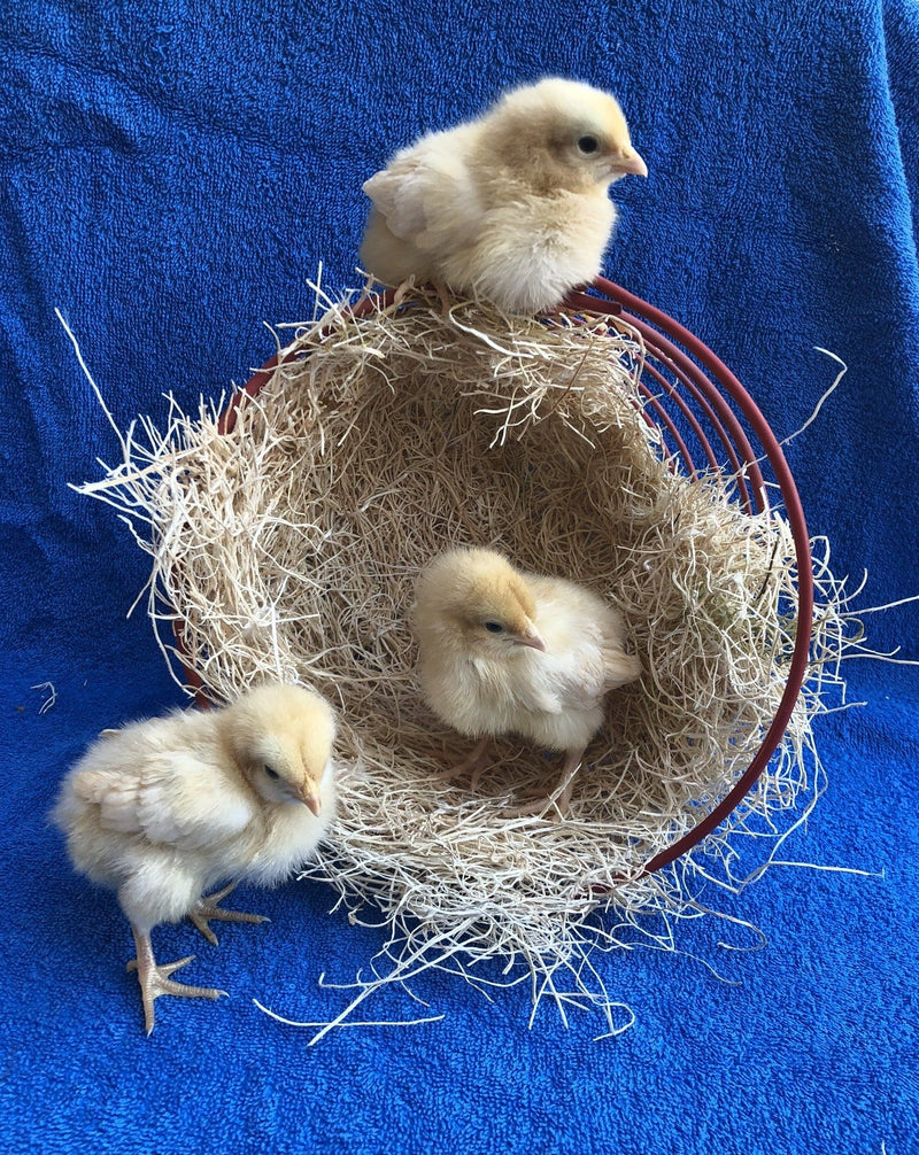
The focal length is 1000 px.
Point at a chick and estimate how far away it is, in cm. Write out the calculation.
Pixel: (200, 813)
Opposite edges: (114, 890), (322, 699)
Apparent size = sqrt((322 - 114)^2 + (890 - 699)^2) = 282 px
True size ≈ 7.5 cm
Depth = focal length * true size / apparent size = 1000 * 7.5 / 282 = 26.6 cm
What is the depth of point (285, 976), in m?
0.286
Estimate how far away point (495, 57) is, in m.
0.370
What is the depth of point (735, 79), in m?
0.368
